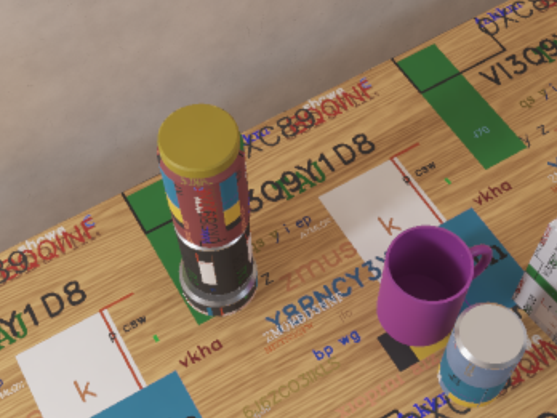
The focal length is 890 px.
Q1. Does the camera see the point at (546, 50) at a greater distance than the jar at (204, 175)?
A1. Yes

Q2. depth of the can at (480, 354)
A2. Around 81.0 cm

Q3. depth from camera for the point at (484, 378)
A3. Around 83.0 cm

